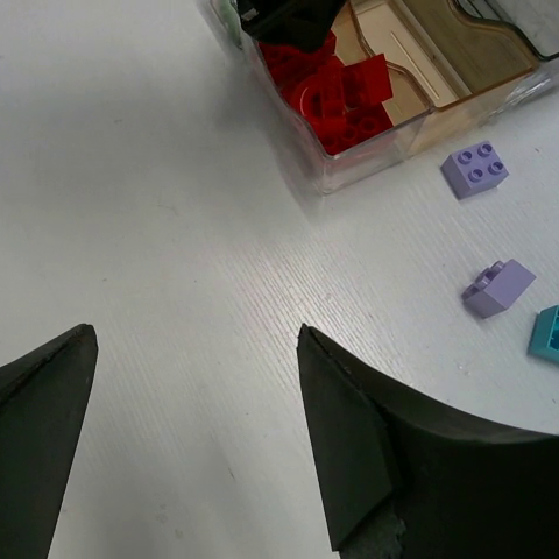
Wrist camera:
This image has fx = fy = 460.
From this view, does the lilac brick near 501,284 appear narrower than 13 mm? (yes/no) no
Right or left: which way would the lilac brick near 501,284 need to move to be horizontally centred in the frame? left
